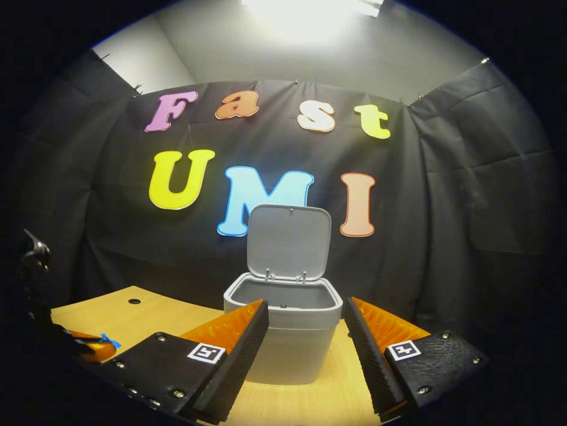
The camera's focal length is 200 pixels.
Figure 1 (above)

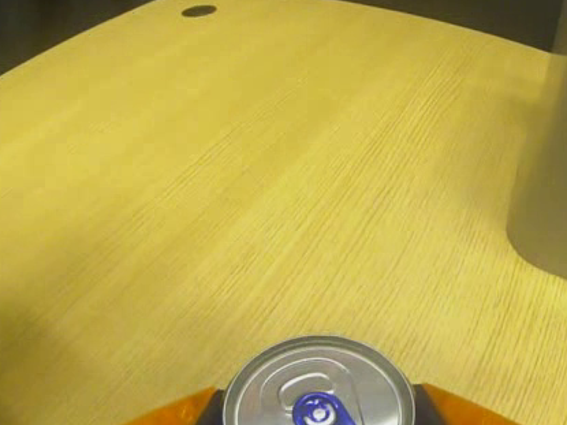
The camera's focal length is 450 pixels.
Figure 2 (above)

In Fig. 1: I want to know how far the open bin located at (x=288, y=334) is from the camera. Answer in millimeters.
236 millimeters
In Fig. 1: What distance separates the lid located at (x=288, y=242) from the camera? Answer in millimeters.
432 millimeters
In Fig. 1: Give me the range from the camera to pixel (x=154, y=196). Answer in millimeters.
683 millimeters
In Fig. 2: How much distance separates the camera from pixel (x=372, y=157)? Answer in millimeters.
322 millimeters
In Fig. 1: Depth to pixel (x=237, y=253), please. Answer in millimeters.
680 millimeters
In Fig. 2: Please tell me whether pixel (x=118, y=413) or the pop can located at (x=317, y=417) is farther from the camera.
pixel (x=118, y=413)
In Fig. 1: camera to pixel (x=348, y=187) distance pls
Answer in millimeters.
732 millimeters
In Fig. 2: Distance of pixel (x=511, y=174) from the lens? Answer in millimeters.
302 millimeters
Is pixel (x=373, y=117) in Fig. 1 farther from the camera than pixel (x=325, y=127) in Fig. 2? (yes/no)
yes
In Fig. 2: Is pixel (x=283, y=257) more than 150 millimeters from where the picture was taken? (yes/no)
yes
